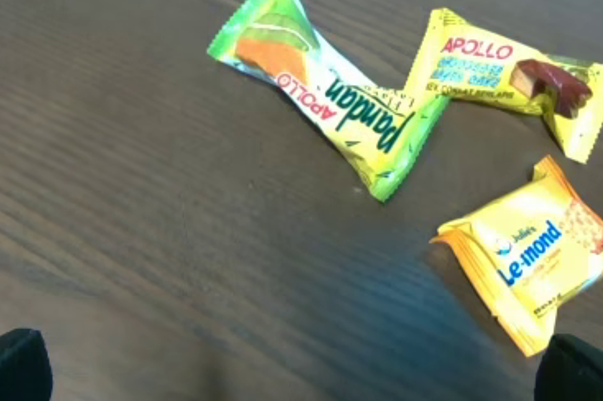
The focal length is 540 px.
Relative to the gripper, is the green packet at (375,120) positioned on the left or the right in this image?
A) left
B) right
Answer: B) right
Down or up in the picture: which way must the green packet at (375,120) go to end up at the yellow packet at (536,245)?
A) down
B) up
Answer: A) down
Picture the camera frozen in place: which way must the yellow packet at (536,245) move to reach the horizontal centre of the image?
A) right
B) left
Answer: B) left
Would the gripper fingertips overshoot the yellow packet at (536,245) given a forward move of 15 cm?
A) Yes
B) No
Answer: A) Yes
